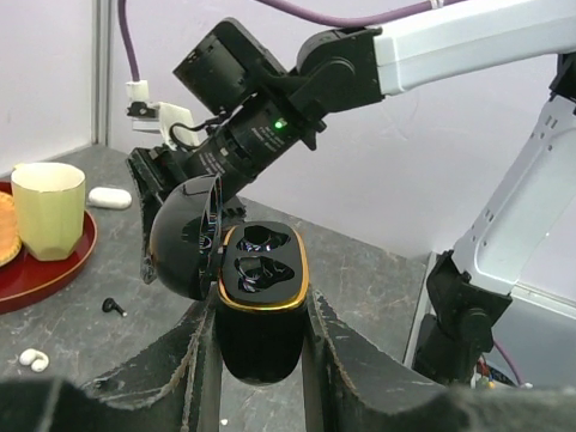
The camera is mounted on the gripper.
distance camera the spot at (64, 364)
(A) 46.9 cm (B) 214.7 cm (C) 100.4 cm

(A)

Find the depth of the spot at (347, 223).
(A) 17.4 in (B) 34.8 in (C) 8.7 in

(B)

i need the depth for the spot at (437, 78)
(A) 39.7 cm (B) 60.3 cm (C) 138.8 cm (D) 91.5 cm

(A)

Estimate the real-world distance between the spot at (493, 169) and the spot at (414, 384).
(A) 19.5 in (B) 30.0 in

(B)

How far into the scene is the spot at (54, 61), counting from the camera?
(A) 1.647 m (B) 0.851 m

(B)

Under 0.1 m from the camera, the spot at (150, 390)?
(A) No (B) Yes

(B)

